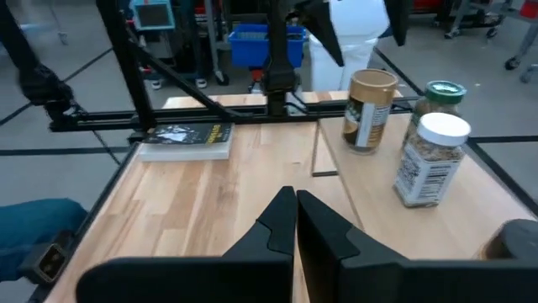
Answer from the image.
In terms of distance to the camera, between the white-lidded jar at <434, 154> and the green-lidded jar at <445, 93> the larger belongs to the green-lidded jar.
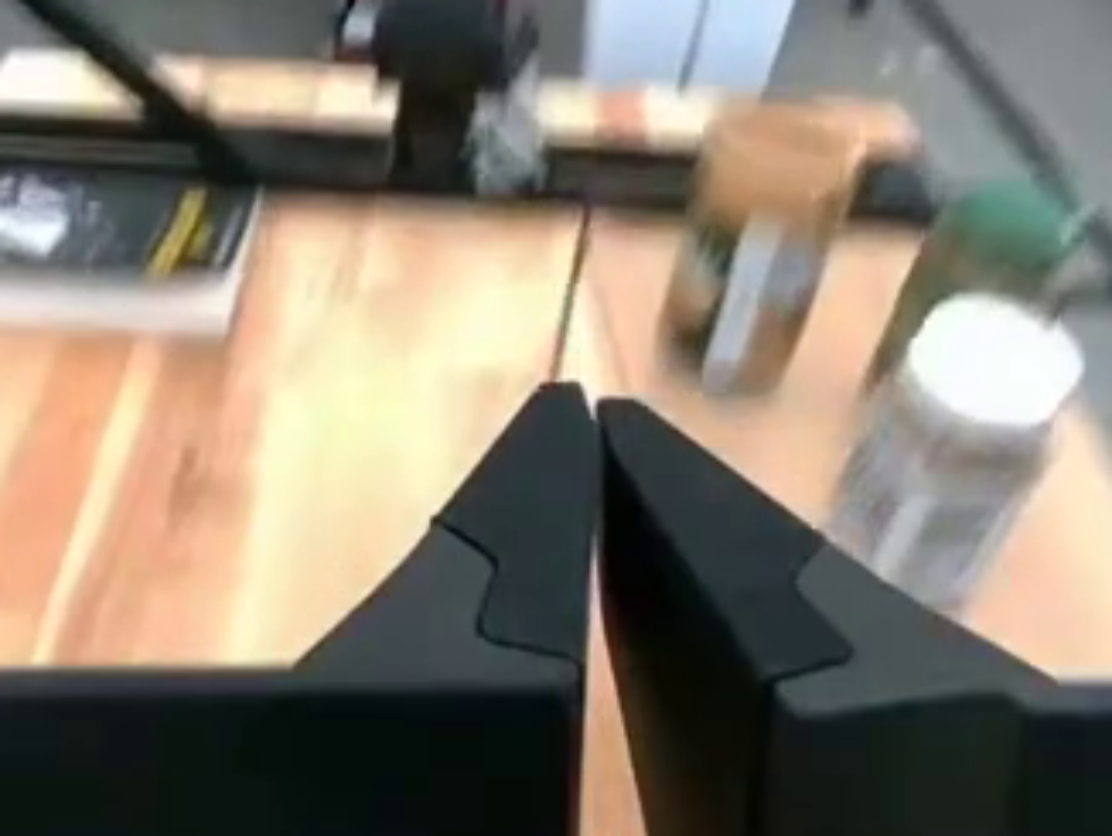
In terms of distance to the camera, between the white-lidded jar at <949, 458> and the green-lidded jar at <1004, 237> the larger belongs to the green-lidded jar.
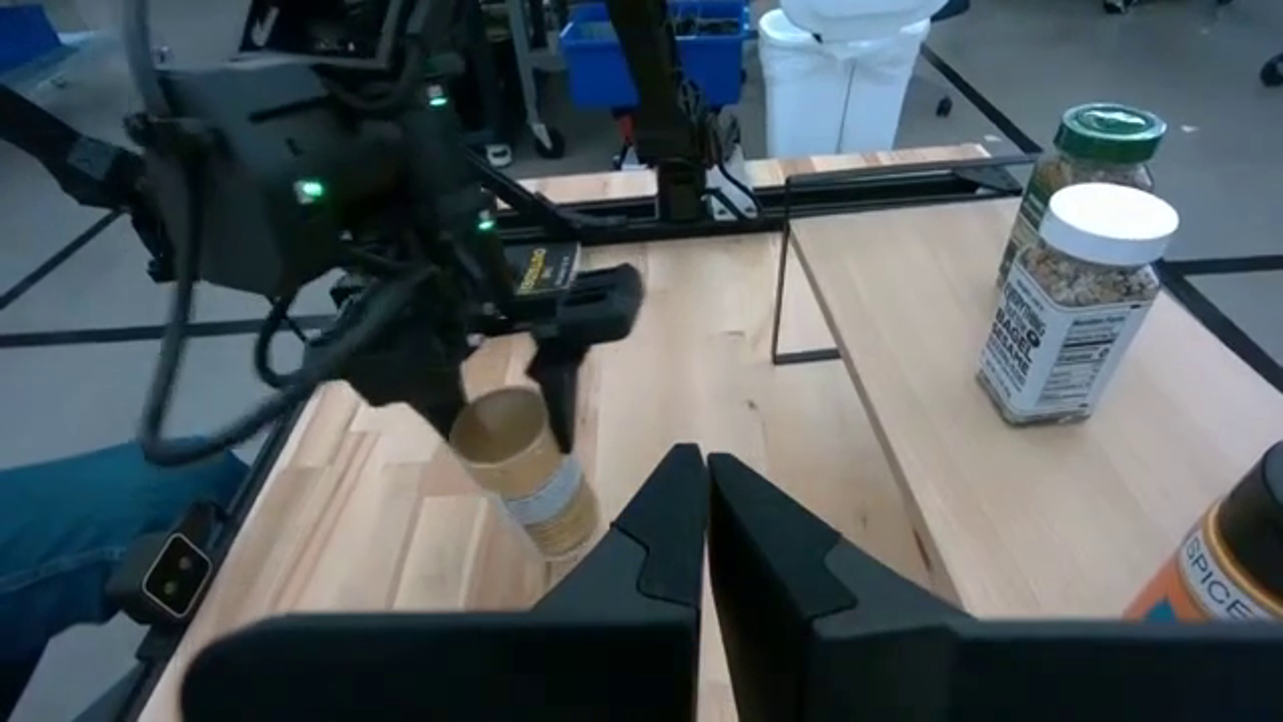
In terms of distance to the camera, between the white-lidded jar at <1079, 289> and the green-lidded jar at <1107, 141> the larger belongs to the green-lidded jar.
